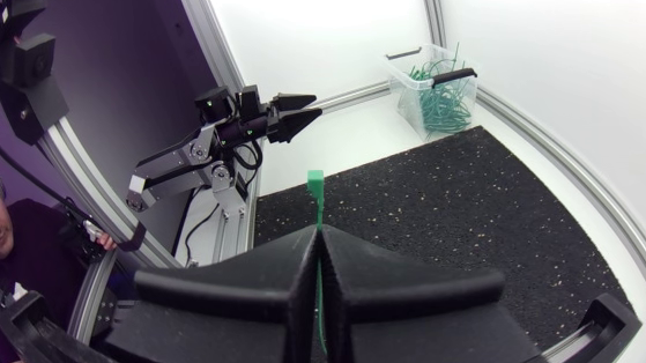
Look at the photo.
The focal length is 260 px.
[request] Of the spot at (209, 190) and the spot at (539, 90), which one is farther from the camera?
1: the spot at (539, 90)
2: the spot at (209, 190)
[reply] 2: the spot at (209, 190)
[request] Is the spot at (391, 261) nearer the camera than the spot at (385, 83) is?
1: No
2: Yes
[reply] 2: Yes
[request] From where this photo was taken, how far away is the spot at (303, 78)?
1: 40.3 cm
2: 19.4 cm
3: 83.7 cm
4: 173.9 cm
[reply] 3: 83.7 cm
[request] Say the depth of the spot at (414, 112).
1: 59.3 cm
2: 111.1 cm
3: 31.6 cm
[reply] 1: 59.3 cm
